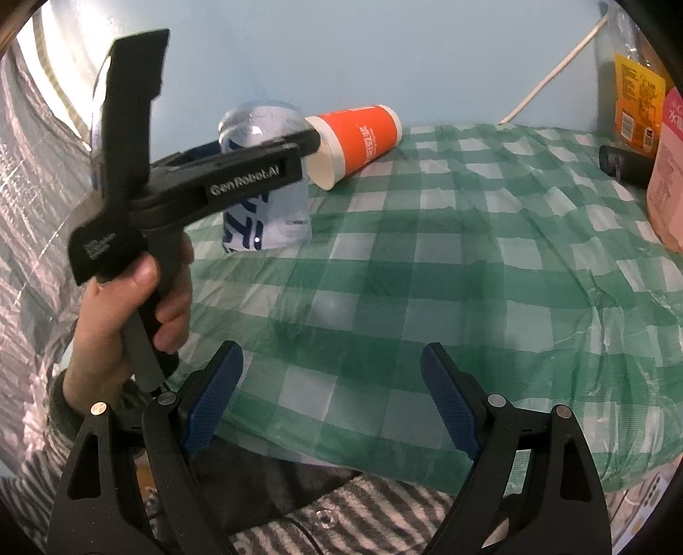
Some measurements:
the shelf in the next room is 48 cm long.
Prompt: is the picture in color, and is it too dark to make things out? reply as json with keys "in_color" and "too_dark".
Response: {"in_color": true, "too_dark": false}

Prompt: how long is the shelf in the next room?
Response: it's 48 cm long.

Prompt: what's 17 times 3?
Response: it's 51

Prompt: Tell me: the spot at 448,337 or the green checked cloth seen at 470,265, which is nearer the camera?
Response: Of the spot at 448,337 and the green checked cloth seen at 470,265, the one in front from the camera's view is the spot at 448,337.

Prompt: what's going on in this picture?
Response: someone is holding a black gripper device over a table with a green and white checked cover, with a clear plastic item at its jaws, an orange and white cup lying on its side, and some packages off to the right.

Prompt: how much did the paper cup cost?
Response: i can't tell the price of the cup from a photo.

